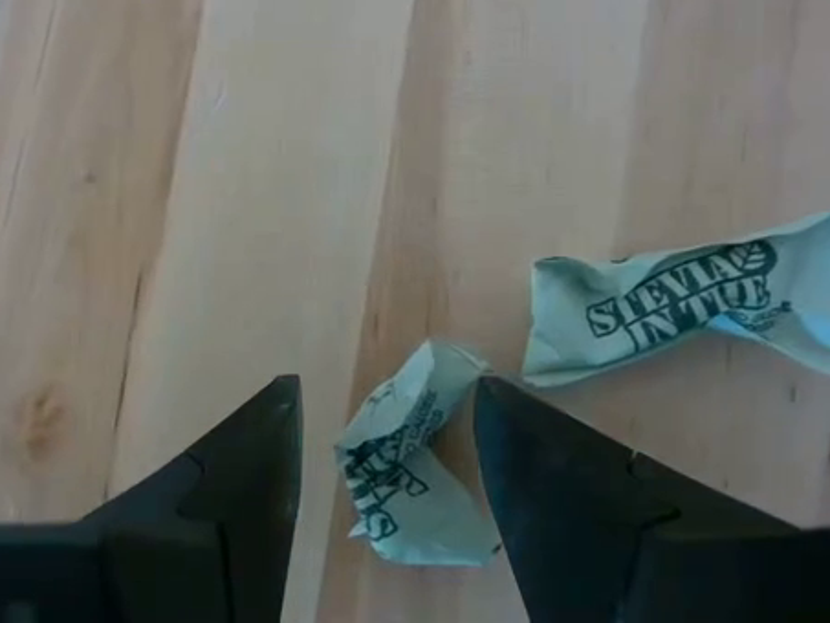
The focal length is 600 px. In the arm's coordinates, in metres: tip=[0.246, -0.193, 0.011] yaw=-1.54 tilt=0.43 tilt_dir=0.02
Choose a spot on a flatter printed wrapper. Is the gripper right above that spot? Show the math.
Flatter printed wrapper: at (698, 303)
Where the gripper would land: (391, 402)
Gap right in the picture ~ 0.053 m
Gap up in the picture ~ 0.017 m
Picture right, in the arm's axes = (cos(yaw), sin(yaw)) = (cos(-1.54), sin(-1.54)) = (0.031, -1.000)
Picture up, in the arm's axes = (-sin(yaw), cos(yaw)) = (1.000, 0.031)
Move = gap right * picture right + gap up * picture up = 0.053 * (0.031, -1.000) + 0.017 * (1.000, 0.031) = (0.019, -0.052) m
Goal = tip + move = (0.246, -0.193) + (0.019, -0.052) = (0.265, -0.245) m
Distance to move = sqrt(0.019**2 + (-0.052)**2) = 0.055 m
Lined up (within 0.02 m)? 0.055 >= 0.02, so no
